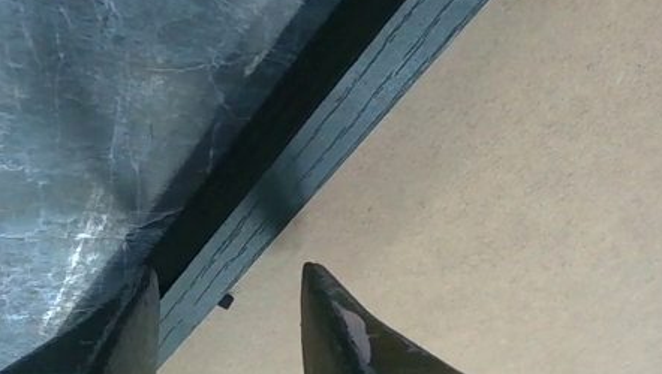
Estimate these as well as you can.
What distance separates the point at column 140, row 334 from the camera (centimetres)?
10.9
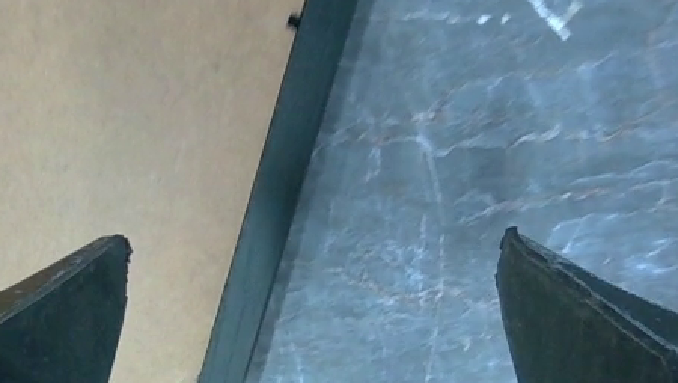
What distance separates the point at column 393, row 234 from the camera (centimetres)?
22.8
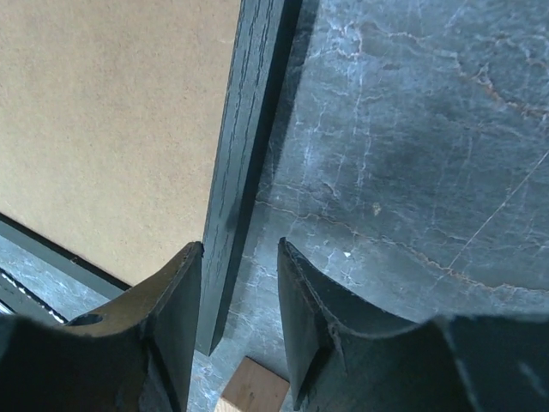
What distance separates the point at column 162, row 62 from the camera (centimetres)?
14.4
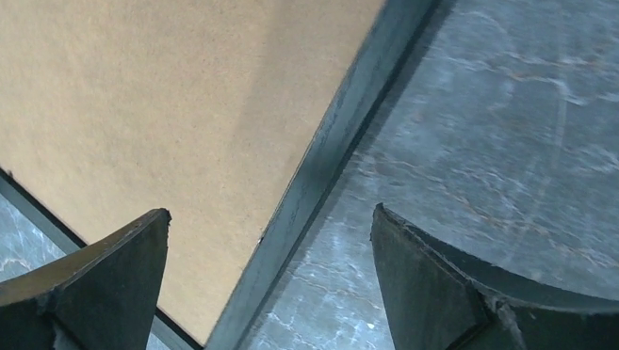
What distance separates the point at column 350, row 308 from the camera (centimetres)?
20.4
